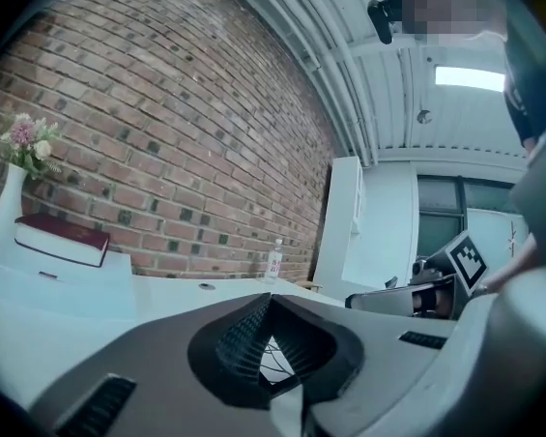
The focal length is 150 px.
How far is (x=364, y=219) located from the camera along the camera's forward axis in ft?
6.693

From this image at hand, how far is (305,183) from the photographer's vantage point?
3.621 feet

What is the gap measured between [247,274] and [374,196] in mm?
2353

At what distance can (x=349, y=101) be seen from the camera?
1188mm

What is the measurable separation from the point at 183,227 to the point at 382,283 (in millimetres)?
2444

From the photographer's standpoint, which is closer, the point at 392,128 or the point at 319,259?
the point at 319,259

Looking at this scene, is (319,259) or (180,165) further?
(319,259)

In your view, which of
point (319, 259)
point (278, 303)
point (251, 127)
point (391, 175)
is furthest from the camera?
point (391, 175)

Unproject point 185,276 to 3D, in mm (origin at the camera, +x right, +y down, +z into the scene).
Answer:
(-329, 220, 479)

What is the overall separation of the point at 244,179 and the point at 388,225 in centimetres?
227.9

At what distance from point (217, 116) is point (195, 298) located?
2.219ft

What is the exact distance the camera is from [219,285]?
1.683ft

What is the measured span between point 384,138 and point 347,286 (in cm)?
244.9

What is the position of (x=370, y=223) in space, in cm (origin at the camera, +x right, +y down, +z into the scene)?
(152.7, 8.5, 203.5)

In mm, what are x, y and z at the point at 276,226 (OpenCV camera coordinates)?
(23, 50, 873)

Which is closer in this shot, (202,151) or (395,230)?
(202,151)

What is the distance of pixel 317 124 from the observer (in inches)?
48.21

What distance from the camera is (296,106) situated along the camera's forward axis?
936 mm

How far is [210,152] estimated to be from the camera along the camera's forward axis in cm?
51.9

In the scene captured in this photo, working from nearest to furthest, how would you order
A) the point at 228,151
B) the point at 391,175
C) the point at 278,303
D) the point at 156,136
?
the point at 278,303, the point at 156,136, the point at 228,151, the point at 391,175

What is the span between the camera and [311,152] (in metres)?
1.149

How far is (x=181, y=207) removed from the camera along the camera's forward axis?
1.512ft

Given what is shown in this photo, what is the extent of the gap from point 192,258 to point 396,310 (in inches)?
23.08
